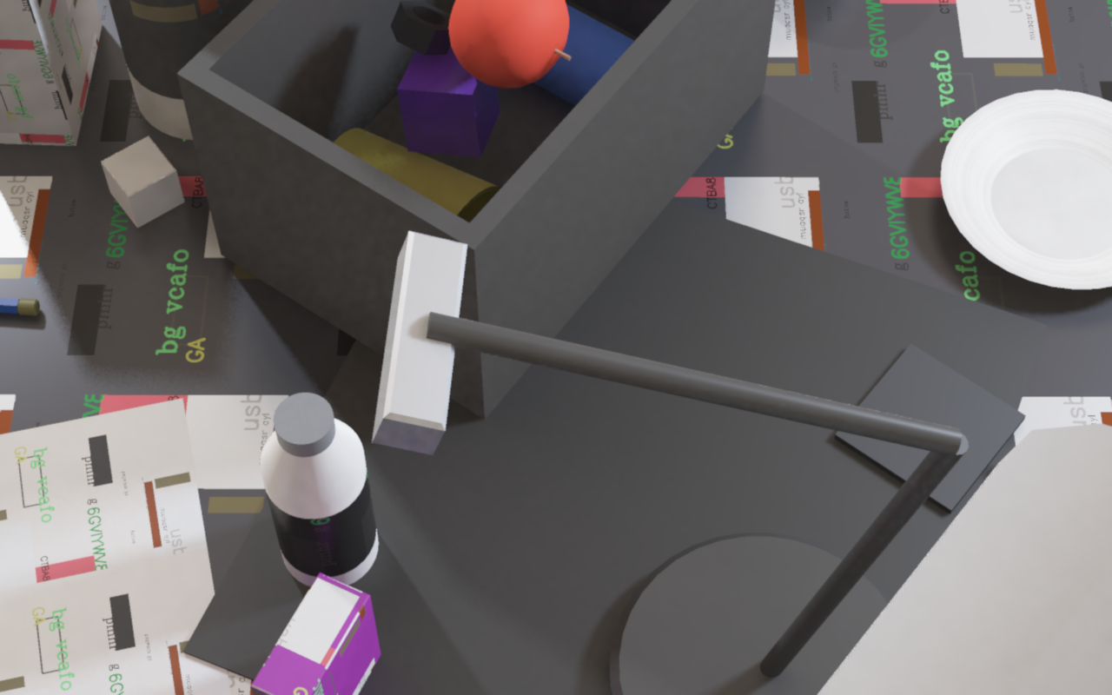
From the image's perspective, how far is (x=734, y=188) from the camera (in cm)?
127.9

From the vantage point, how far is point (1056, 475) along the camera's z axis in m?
0.49

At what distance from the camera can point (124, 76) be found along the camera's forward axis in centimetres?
132.9

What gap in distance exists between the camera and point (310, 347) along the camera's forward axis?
3.993 feet

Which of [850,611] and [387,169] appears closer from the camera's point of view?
[850,611]

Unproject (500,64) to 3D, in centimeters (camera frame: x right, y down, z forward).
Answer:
(-3.1, -15.7, 114.2)

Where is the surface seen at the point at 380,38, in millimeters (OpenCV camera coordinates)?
(-107, -189, 1256)

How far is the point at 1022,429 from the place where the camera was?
1.19 m

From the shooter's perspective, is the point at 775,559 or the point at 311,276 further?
the point at 311,276

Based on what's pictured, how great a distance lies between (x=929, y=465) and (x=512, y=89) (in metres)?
0.52

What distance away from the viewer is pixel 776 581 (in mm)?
1112

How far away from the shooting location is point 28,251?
125.5cm

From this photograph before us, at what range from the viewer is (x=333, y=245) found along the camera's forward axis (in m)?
1.14

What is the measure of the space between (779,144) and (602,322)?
0.18 m

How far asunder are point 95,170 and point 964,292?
21.37 inches

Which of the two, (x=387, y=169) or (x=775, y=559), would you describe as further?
(x=387, y=169)

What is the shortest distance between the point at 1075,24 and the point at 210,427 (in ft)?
2.04
